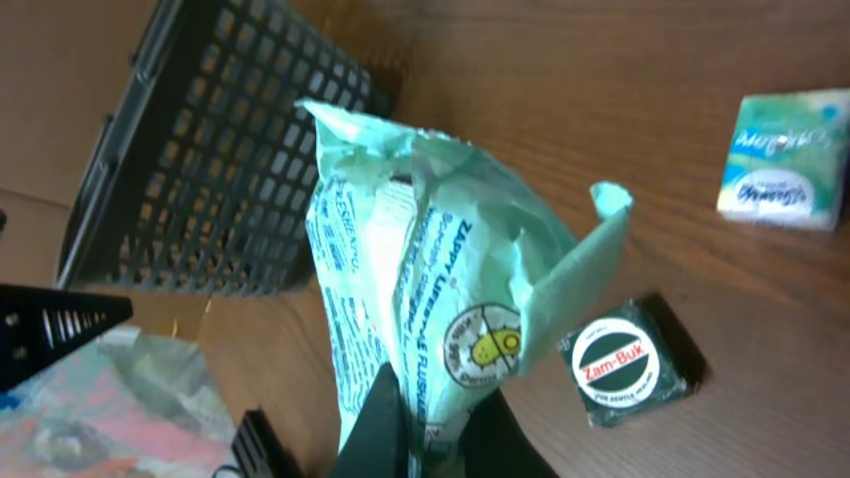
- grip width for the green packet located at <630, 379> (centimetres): 6.2
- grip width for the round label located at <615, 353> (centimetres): 5.4
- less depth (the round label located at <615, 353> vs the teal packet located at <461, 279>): teal packet
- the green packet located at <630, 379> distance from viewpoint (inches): 10.6
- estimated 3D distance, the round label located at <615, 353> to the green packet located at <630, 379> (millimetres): 17
